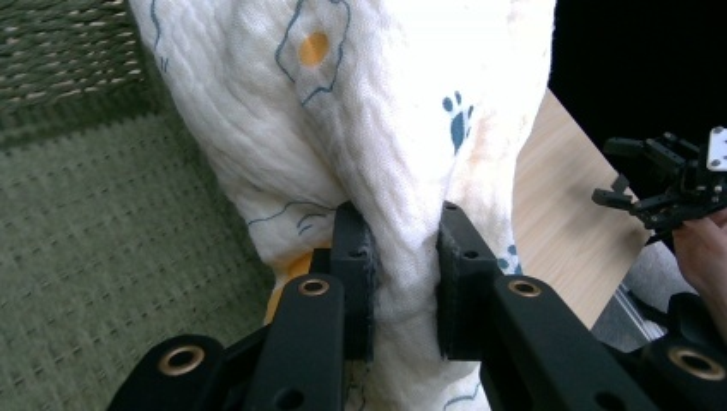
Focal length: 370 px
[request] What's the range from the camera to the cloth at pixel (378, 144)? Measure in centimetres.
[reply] 8.4 centimetres
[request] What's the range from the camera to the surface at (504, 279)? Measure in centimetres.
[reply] 7.5 centimetres
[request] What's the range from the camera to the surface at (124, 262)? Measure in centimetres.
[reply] 26.9 centimetres
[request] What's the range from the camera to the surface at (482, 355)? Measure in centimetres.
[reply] 8.0 centimetres
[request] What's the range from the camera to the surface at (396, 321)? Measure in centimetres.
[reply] 8.9 centimetres
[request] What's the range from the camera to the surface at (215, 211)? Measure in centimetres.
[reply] 30.9 centimetres
